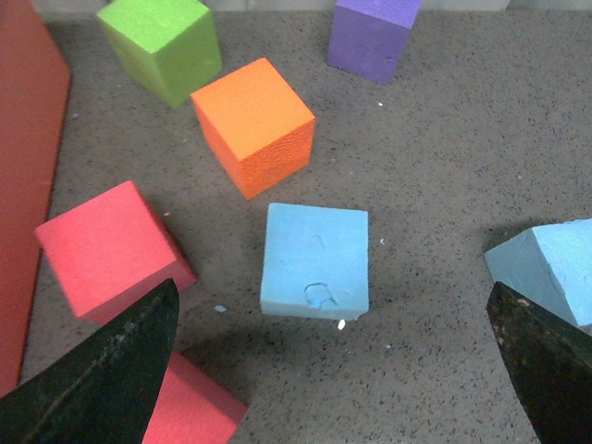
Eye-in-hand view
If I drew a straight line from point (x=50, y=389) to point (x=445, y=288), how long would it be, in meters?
0.251

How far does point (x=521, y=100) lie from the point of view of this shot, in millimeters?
338

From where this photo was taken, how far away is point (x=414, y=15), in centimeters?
27.9

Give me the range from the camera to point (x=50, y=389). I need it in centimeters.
6.2

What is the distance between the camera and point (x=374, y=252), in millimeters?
270

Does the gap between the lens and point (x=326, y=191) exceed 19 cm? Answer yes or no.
yes

